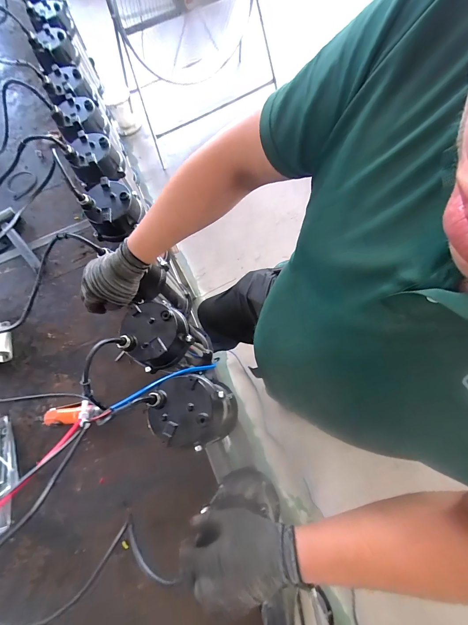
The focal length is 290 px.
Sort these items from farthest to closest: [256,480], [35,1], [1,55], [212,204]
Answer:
[1,55]
[35,1]
[256,480]
[212,204]

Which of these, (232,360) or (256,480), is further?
(232,360)

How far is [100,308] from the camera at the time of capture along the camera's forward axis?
0.55 m

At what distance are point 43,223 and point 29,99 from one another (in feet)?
1.90

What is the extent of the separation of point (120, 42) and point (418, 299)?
2465 millimetres

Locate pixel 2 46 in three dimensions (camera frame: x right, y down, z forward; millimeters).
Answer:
(-1052, -1209, 1312)

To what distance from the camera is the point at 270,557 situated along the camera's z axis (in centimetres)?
35.9

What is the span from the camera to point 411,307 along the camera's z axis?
23.6 cm

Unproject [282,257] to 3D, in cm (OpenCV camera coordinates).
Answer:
(29.4, -32.9, 174.0)

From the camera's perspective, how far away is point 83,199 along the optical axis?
615 millimetres

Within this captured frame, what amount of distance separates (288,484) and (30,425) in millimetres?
1015

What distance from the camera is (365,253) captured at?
0.875ft

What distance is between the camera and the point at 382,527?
352 mm

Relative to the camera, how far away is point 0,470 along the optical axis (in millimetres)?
686

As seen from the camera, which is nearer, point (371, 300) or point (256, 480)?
point (371, 300)

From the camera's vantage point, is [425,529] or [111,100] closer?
[425,529]

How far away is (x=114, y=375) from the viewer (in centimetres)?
76.8

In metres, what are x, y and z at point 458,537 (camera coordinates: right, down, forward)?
(0.247, 0.247, 0.318)

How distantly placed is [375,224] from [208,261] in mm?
1493

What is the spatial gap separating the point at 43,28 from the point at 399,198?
1.22m

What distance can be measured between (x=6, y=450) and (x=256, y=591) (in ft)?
2.21

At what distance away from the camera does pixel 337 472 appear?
1.25m

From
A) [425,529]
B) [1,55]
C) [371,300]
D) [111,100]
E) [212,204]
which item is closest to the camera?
[371,300]
